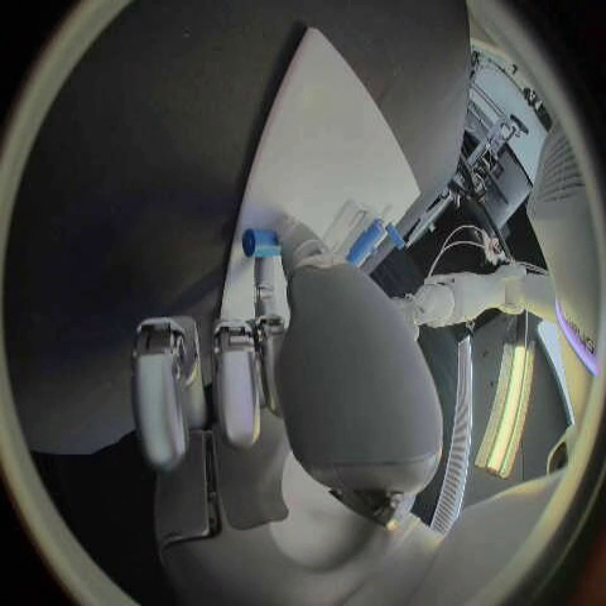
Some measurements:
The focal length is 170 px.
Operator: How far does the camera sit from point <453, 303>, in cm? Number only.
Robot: 34.2
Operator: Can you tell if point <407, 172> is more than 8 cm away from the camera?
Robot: Yes
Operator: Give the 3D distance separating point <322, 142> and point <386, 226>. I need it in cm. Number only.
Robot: 24.4
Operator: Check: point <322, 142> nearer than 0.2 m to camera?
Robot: Yes
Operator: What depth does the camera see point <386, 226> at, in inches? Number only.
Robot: 11.0
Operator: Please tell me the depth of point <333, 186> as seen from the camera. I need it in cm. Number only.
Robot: 12.4
